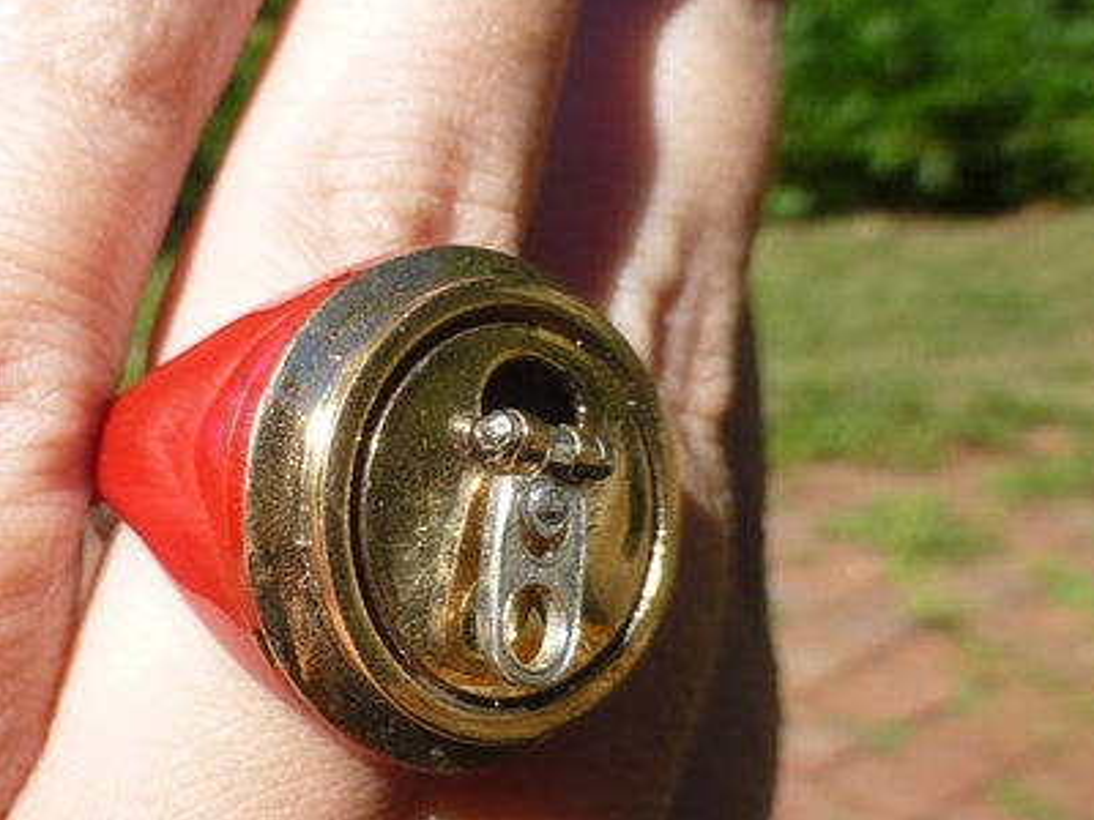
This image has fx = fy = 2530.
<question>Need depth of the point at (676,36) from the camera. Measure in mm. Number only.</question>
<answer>177</answer>
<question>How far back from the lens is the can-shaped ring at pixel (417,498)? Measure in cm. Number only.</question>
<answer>13.0</answer>
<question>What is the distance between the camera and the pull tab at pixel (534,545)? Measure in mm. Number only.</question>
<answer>131</answer>
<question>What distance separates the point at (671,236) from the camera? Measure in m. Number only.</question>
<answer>0.169</answer>
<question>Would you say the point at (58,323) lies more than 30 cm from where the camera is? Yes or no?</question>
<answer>no</answer>
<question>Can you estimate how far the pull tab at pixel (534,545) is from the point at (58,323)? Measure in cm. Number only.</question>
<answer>3.5</answer>
